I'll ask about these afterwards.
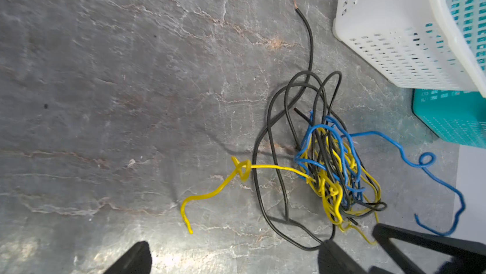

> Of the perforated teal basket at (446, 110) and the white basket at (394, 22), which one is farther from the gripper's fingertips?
perforated teal basket
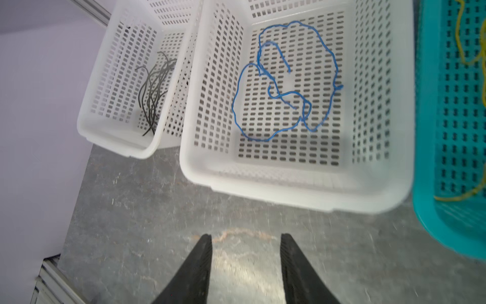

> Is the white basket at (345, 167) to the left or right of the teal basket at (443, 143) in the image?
left
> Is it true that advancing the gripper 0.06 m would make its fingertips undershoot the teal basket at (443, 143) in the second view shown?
yes
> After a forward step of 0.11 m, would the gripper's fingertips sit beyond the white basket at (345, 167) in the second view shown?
no
